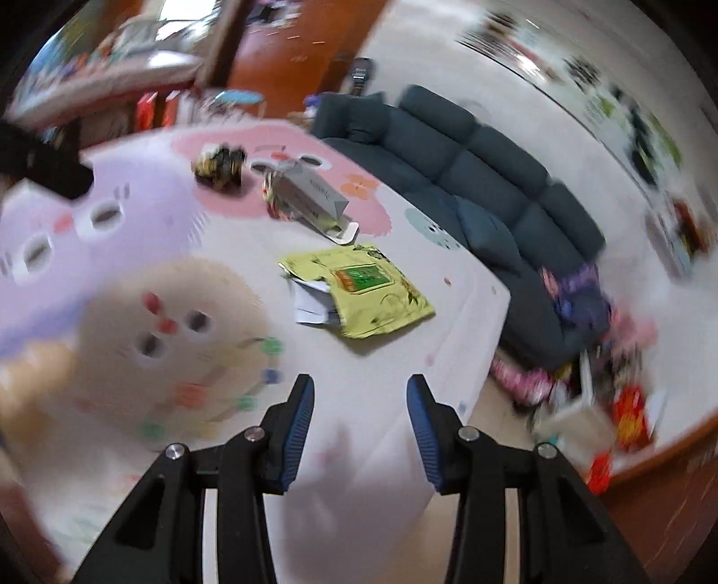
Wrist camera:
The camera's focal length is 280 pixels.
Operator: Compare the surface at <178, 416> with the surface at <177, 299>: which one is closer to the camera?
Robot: surface at <178, 416>
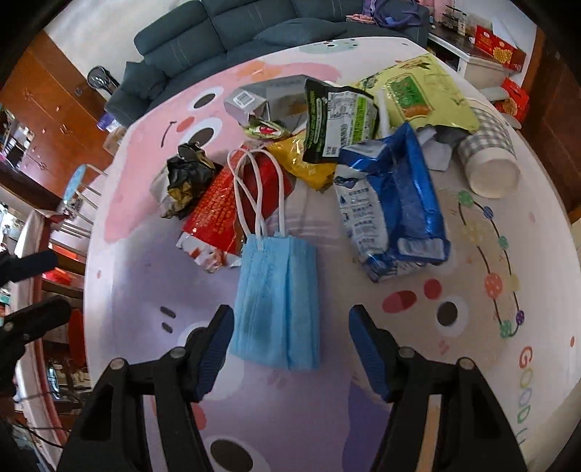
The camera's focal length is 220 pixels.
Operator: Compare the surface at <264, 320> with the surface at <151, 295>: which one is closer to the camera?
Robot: surface at <264, 320>
